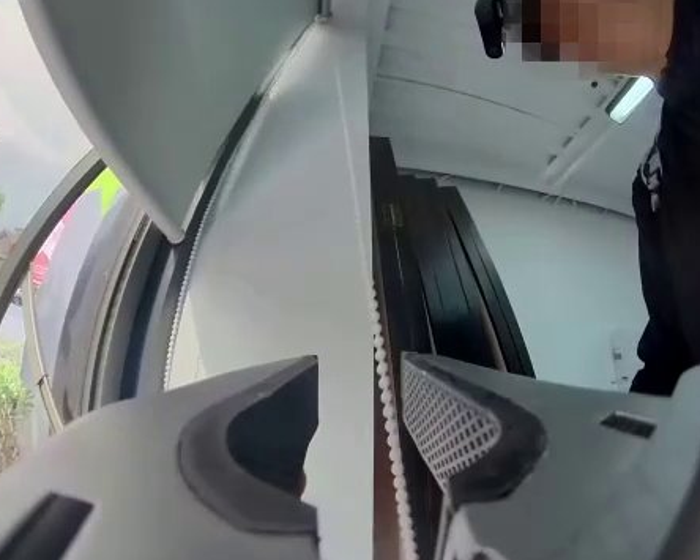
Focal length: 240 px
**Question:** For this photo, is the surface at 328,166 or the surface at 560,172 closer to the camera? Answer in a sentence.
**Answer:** Comparing how far the surface at 328,166 and the surface at 560,172 are from the camera, the nearer is the surface at 328,166.

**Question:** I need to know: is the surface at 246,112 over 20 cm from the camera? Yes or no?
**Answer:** Yes

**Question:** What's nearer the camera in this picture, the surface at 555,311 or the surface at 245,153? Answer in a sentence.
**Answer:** Between the surface at 245,153 and the surface at 555,311, the nearer to the camera turns out to be the surface at 245,153.

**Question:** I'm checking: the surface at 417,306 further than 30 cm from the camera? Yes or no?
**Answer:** Yes

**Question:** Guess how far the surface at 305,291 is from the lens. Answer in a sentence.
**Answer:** The camera sees the surface at 305,291 at a depth of 29.3 cm.

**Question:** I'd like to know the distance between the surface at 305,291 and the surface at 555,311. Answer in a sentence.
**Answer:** The direct distance between the surface at 305,291 and the surface at 555,311 works out to 202.1 cm.

